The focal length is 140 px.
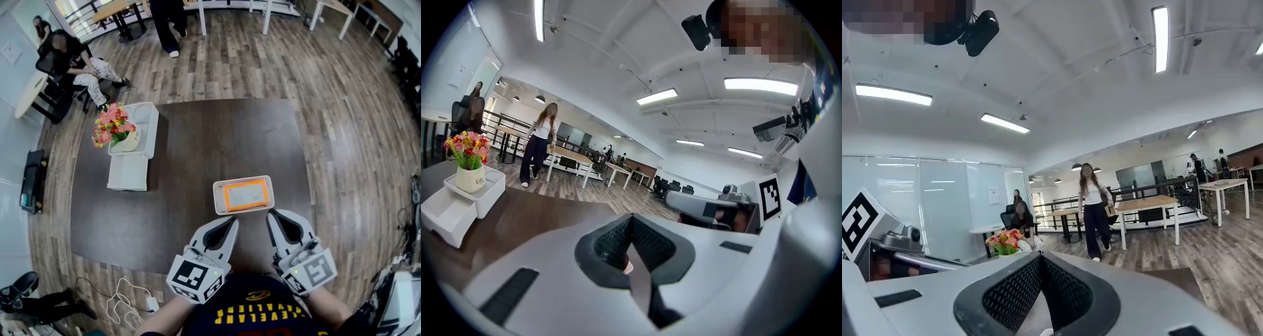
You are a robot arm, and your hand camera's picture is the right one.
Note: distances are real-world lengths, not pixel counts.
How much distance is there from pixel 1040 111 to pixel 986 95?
154.0 cm

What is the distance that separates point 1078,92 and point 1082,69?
698 mm

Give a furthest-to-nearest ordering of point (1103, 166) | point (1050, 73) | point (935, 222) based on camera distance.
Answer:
point (1103, 166) > point (1050, 73) > point (935, 222)

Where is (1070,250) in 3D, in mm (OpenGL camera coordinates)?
(377, -1605, -2350)

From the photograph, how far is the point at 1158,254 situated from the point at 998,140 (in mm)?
4644

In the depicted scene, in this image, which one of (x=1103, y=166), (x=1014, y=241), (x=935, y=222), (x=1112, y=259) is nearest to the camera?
(x=1014, y=241)

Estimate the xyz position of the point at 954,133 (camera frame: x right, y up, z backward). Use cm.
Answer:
(-247.7, 94.5, -296.4)

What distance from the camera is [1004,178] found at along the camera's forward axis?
3804mm

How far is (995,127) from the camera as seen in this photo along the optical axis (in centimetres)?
364.9

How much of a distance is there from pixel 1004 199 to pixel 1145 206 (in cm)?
329.1

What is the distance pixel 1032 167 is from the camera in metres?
4.54

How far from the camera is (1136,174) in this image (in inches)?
228.91

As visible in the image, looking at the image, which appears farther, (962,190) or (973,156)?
(973,156)

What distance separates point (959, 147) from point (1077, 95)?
3.31 m

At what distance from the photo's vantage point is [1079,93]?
11.247ft

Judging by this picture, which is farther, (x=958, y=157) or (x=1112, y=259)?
(x=958, y=157)

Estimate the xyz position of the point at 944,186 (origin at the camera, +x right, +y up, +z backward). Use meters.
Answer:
(-2.340, -0.335, -2.411)

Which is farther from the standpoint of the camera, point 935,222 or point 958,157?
point 958,157

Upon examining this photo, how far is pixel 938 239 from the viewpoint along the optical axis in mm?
1897

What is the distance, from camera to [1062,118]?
158.23 inches

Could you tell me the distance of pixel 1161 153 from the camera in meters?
5.12

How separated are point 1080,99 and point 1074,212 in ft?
9.76

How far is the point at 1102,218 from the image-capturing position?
6.339ft
